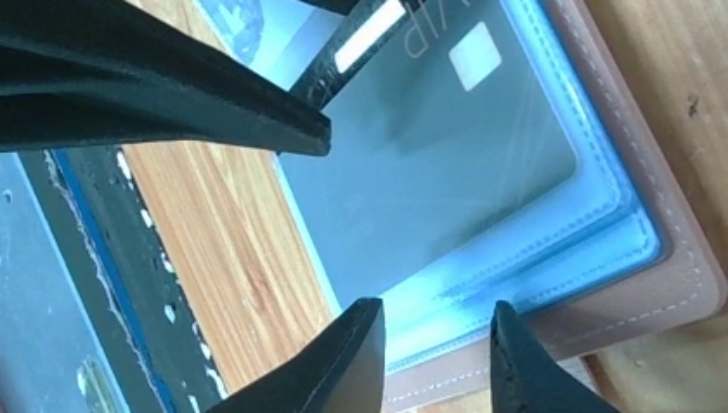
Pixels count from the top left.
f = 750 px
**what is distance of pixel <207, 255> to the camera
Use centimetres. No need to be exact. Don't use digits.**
Twenty-eight centimetres

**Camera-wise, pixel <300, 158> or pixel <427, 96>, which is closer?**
Pixel <427, 96>

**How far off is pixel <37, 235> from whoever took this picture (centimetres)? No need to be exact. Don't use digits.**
Forty-three centimetres

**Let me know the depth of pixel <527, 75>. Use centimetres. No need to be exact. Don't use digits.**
Thirteen centimetres

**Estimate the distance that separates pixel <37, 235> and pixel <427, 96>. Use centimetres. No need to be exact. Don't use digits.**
Thirty-four centimetres

